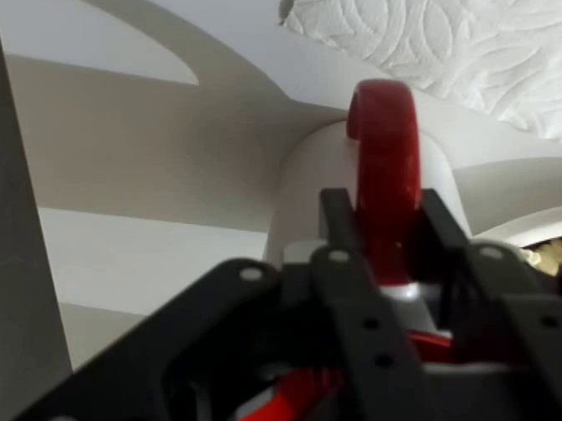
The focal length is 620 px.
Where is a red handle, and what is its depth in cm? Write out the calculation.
Position in the image: (380, 125)
Opposite edges: (376, 80), (399, 282)
Size in pixels = √((399 - 376)² + (282 - 80)²) = 203 px
True size ≈ 5.5 cm
Depth = focal length × true size / size in pixels = 620 × 5.5 / 203 = 16.8 cm
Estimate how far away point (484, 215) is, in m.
0.268
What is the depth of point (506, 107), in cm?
23.3
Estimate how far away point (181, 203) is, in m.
0.275
